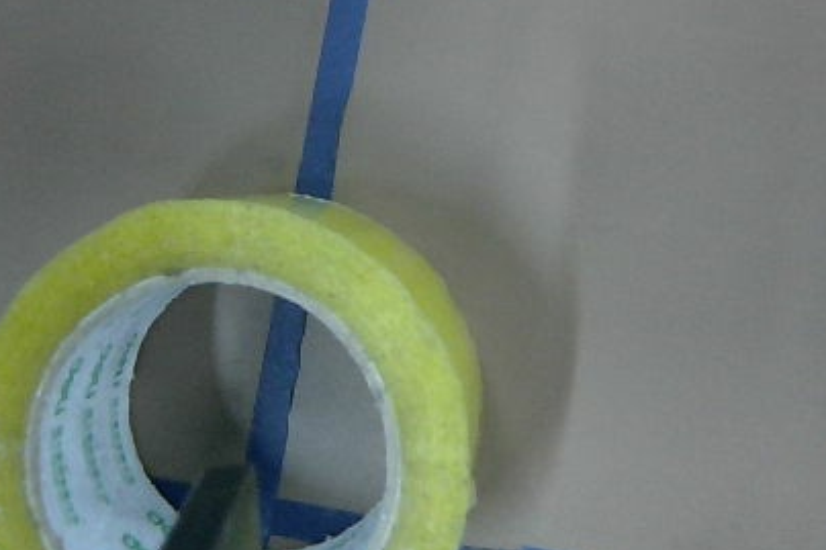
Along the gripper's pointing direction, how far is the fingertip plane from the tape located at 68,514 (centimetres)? Approximately 5 cm
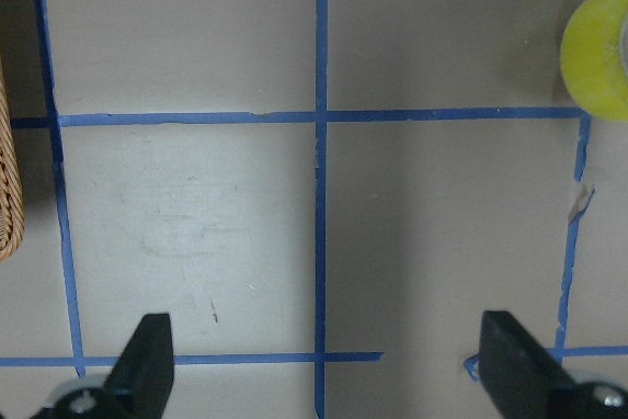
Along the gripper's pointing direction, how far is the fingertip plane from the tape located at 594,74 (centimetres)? Approximately 25 cm
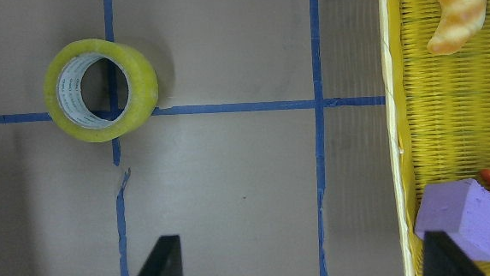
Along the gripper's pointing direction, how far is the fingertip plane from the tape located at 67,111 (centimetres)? Approximately 27 cm
